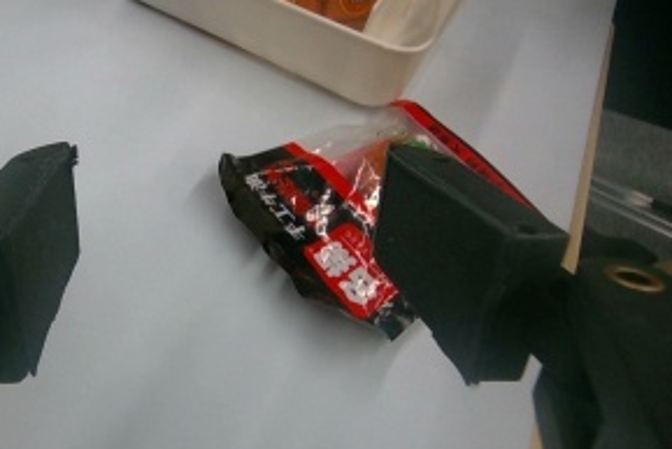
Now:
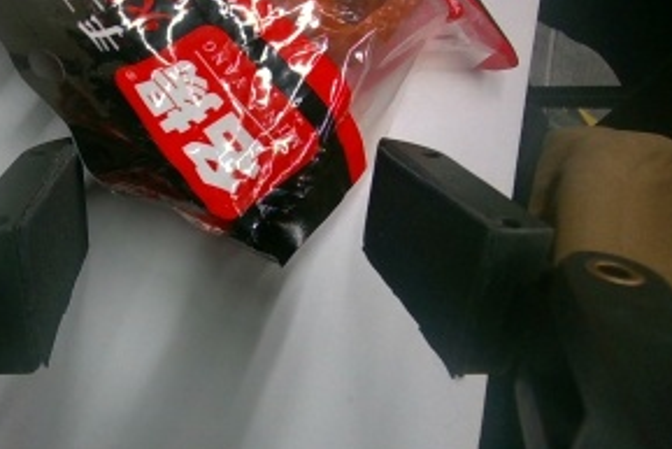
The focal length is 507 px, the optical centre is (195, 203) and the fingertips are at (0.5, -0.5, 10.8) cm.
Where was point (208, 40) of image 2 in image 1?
[347, 230]
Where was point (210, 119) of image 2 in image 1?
[351, 270]
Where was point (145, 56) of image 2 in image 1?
[317, 240]
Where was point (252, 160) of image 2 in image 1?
[374, 289]
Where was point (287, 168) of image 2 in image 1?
[392, 292]
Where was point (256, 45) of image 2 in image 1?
[372, 232]
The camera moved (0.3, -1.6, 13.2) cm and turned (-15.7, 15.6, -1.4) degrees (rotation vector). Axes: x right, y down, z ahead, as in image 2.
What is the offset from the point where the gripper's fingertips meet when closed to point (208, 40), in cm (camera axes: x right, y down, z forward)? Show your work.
Match in image 1: (347, 230)
Lens distortion: small
Corrected for the turn = (347, 230) rotated by (15.7, -15.6, 1.4) degrees = (207, 92)
Shift in y = 92 - 40 = 52 px
Pixels from centre = 92 - 203 = -111 px
Depth = (focal length * move down - pixels from centre * move ahead) / shift = (507 * (-1.6) - (-111) * 13.2) / 52 = (-811.2 - (-1465.2)) / 52 = 654 / 52 = 12.6 cm
Right of the camera = (x - centre x) * depth / focal length = (208 - 195) * 12.6 / 507 = 0.3 cm
Down from the camera = (y - centre y) * depth / focal length = (40 - 203) * 12.6 / 507 = -4.1 cm
Offset = (right, down, depth) - fingertips = (0.3, -4.1, 12.6) - (0.5, -0.5, 10.8) = (-0.2, -3.6, 1.8) cm
Between the fingers? no
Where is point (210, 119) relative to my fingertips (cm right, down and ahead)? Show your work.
Match in image 1: (351, 270)
Lens distortion: small
Corrected for the turn = (351, 270) rotated by (15.7, -15.6, 1.4) degrees = (208, 131)
Shift in y = 131 - 119 = 12 px
Pixels from centre = 131 - 203 = -72 px
Depth = (focal length * move down - pixels from centre * move ahead) / shift = (507 * (-1.6) - (-72) * 13.2) / 12 = (-811.2 - (-950.4)) / 12 = 139.2 / 12 = 11.6 cm
Right of the camera = (x - centre x) * depth / focal length = (210 - 195) * 11.6 / 507 = 0.3 cm
Down from the camera = (y - centre y) * depth / focal length = (119 - 203) * 11.6 / 507 = -1.9 cm
Offset = (right, down, depth) - fingertips = (0.3, -1.9, 11.6) - (0.5, -0.5, 10.8) = (-0.2, -1.4, 0.8) cm
Between the fingers? maybe
